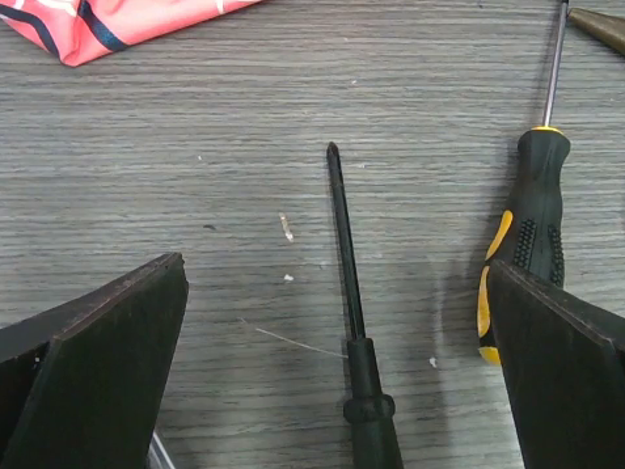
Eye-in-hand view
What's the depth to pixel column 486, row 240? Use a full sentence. The estimated depth of pixel column 486, row 240 from the camera is 180 millimetres.
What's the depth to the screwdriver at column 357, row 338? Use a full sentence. The estimated depth of the screwdriver at column 357, row 338 from the camera is 167 millimetres.
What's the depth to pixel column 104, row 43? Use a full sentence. The estimated depth of pixel column 104, row 43 from the camera is 187 millimetres.
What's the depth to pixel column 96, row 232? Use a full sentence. The estimated depth of pixel column 96, row 232 from the camera is 178 millimetres.
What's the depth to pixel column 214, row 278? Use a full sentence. The estimated depth of pixel column 214, row 278 from the camera is 175 millimetres.
